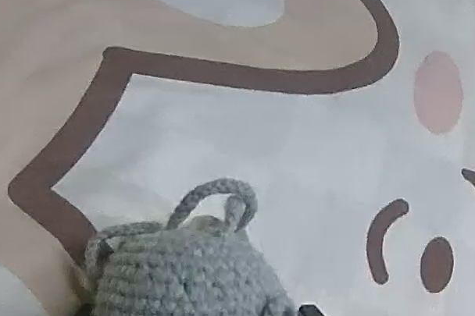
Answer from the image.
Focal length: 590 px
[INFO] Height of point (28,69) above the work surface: 0.0 cm
